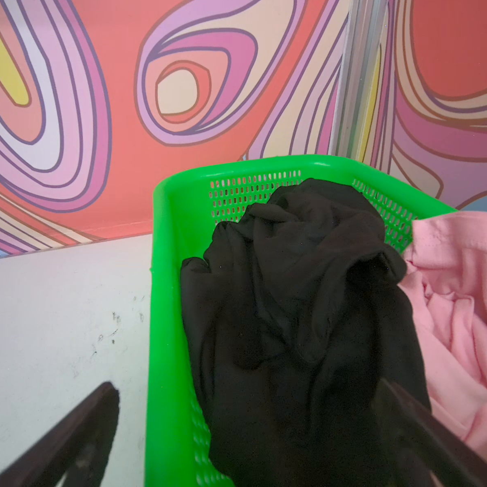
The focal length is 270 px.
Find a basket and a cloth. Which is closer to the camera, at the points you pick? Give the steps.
Basket: pixel (227, 190), depth ≈ 35.2 cm
Cloth: pixel (314, 296), depth ≈ 15.0 cm
Comparison: 15.0 < 35.2
Answer: cloth
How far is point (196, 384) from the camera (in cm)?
14.0
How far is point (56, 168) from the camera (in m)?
0.39
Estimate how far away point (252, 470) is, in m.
0.12
